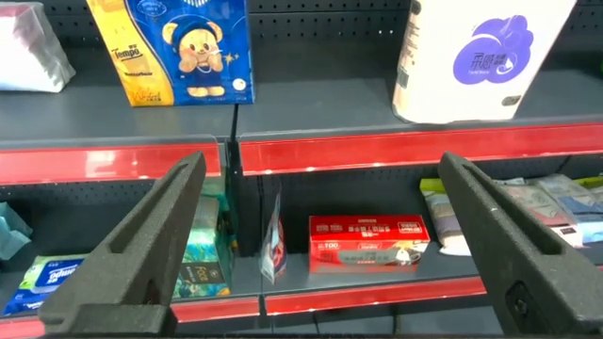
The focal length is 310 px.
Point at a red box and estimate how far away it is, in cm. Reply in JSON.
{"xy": [361, 244], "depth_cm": 60.8}
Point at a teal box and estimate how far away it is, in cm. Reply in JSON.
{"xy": [203, 281], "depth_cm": 57.6}
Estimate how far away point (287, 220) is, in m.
0.766
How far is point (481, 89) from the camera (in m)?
0.358
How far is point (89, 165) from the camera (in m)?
0.350
